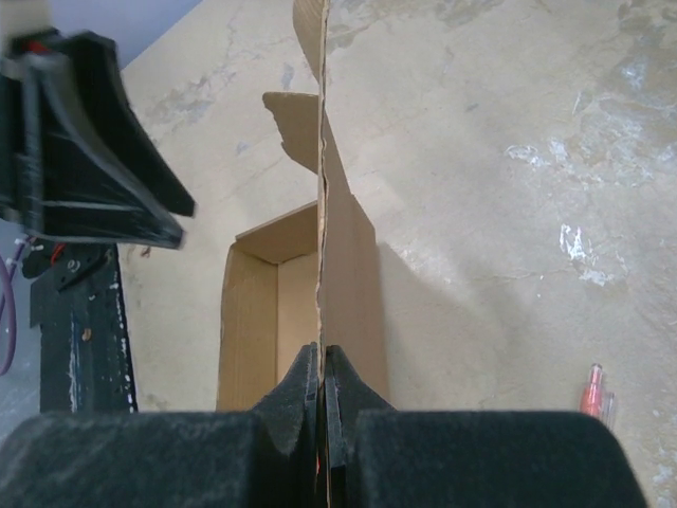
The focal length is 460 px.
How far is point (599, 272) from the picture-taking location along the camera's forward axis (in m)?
0.272

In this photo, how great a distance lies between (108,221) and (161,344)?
0.183 metres

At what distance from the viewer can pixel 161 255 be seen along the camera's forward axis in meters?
0.461

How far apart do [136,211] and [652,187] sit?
1.000 feet

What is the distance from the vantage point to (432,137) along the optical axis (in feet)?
1.215

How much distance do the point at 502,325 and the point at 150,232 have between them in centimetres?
21.9

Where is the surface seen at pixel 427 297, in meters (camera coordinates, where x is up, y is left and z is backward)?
(-0.030, -0.061, -0.314)

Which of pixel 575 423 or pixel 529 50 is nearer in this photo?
pixel 575 423

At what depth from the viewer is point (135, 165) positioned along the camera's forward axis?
12.19 inches

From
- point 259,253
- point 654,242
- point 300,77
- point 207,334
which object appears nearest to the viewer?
point 654,242

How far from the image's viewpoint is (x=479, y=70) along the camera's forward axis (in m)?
0.378

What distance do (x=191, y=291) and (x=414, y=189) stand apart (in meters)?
0.220

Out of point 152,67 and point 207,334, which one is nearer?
point 207,334

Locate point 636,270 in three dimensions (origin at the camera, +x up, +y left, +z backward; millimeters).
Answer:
(-9, -170, -264)

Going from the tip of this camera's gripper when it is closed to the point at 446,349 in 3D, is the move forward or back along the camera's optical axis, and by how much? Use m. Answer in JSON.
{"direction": "forward", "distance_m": 0.145}

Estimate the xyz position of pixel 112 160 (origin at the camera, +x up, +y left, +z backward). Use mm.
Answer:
(50, 122, -245)

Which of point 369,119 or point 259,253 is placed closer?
point 259,253

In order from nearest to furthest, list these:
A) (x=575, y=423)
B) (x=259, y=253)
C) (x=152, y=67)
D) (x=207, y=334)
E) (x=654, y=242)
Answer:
(x=575, y=423)
(x=654, y=242)
(x=259, y=253)
(x=207, y=334)
(x=152, y=67)

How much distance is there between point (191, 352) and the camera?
1.273 feet

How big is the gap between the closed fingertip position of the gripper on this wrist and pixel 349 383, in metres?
0.044

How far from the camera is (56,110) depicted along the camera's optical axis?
0.714 feet

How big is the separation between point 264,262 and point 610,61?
0.956ft

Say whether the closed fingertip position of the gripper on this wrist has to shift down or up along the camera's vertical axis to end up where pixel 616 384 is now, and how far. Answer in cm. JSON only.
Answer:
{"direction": "down", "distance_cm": 4.1}

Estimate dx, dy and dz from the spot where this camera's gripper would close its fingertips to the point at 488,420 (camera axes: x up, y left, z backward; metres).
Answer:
(0.016, -0.016, 0.113)

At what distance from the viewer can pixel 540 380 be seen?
0.262 m

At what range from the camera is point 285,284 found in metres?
0.368

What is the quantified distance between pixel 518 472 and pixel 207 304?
395mm
